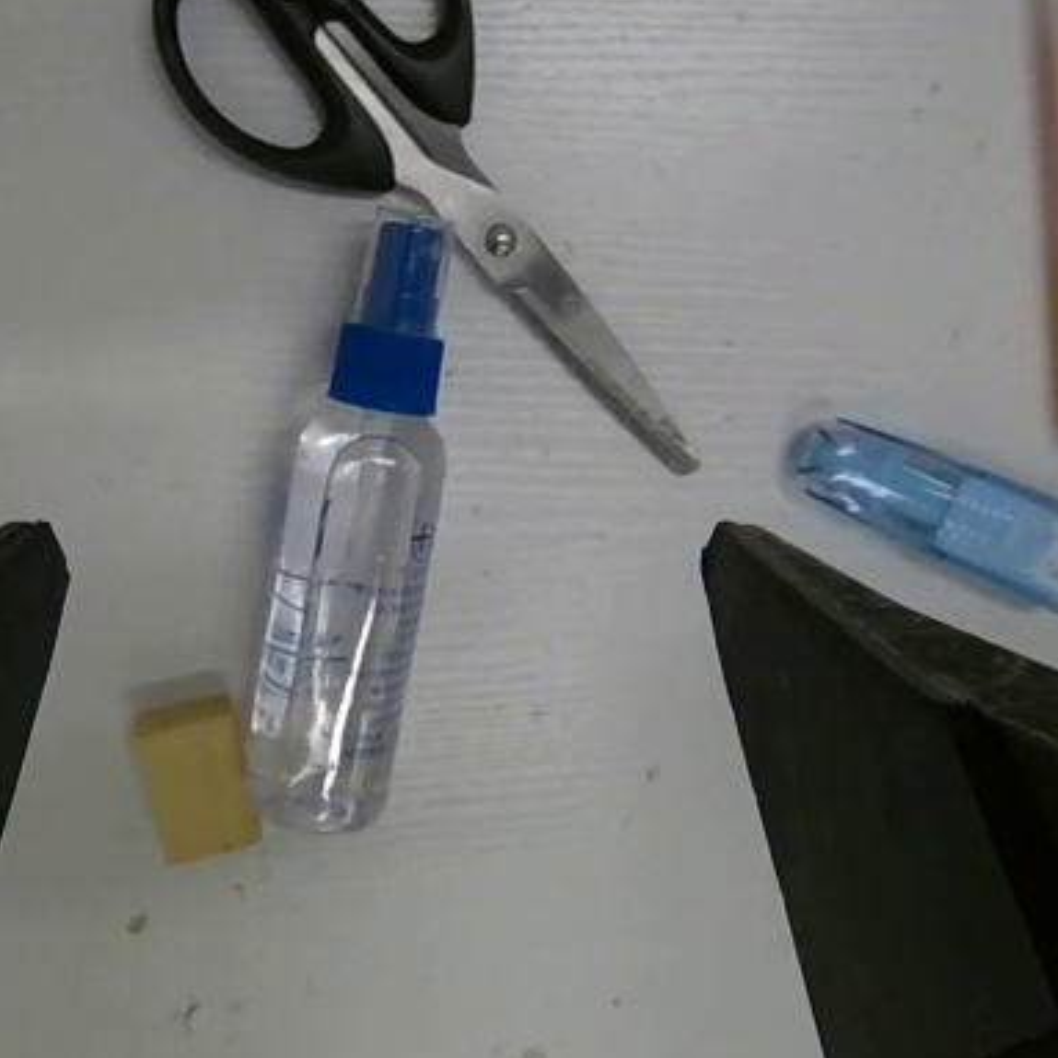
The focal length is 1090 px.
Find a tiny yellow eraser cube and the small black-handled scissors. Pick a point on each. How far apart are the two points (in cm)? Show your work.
Tiny yellow eraser cube: at (186, 744), depth ≈ 23.8 cm
Small black-handled scissors: at (396, 95), depth ≈ 22.7 cm
Offset in the image plane ≈ 14.7 cm
Depth offset = 23.8 - 22.7 = 1.1 cm
Total distance = √(offset in the image plane² + depth offset²) = √(14.7² + 1.1²) = 14.7 cm
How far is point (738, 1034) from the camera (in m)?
0.285
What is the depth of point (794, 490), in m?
0.260
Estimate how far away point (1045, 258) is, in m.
0.259
